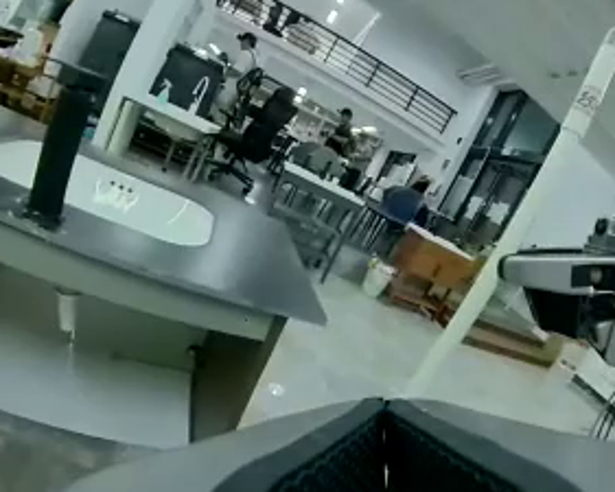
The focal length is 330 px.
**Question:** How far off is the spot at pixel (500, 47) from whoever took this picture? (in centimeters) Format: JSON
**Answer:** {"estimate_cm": 254.4}

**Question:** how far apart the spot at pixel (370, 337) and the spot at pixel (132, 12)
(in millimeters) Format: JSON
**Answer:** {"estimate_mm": 3409}

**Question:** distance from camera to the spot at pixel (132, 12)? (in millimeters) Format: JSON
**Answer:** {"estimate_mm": 2526}

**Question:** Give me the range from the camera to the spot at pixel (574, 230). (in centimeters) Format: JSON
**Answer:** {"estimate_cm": 341.7}

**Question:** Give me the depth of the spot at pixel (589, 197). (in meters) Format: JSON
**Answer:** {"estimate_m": 3.314}

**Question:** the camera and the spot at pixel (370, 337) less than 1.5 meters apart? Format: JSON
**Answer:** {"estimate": false}

